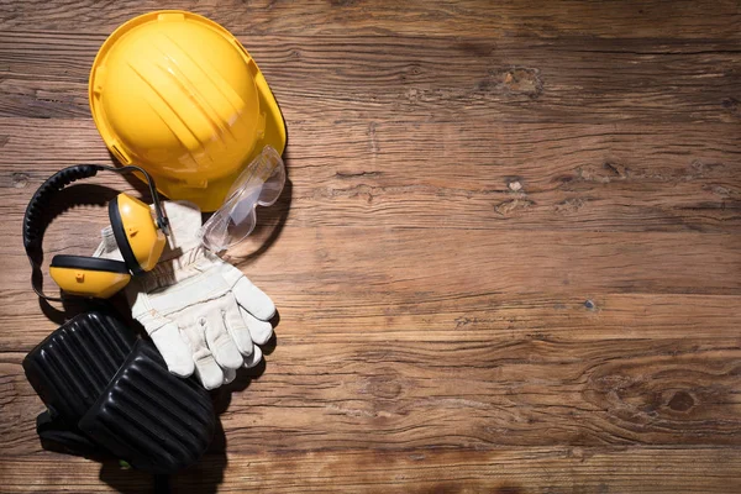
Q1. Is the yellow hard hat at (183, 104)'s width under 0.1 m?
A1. nope

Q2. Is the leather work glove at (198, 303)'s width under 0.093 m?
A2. nope

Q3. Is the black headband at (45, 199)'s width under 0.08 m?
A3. nope

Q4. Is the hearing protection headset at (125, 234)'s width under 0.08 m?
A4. nope

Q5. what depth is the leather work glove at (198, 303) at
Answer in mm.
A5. 1277 mm

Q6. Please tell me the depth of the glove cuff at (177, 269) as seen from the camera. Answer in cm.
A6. 129 cm

